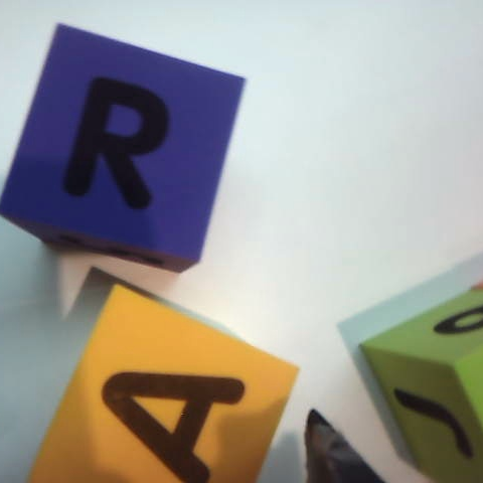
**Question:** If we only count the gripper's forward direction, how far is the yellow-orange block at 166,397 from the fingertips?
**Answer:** 0.9 centimetres

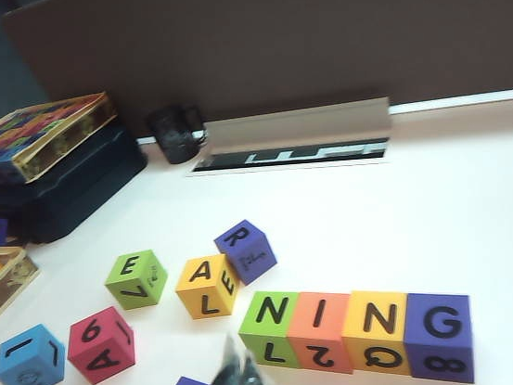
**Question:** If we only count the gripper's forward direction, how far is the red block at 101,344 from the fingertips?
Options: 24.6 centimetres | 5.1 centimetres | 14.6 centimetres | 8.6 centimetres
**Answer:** 24.6 centimetres

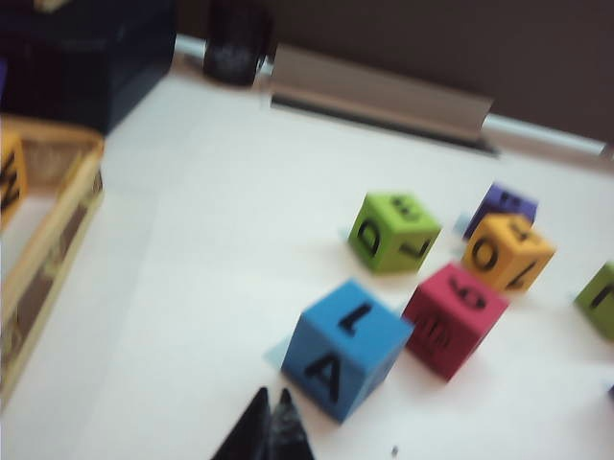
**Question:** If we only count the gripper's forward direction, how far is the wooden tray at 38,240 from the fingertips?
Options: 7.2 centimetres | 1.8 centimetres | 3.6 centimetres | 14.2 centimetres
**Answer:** 14.2 centimetres

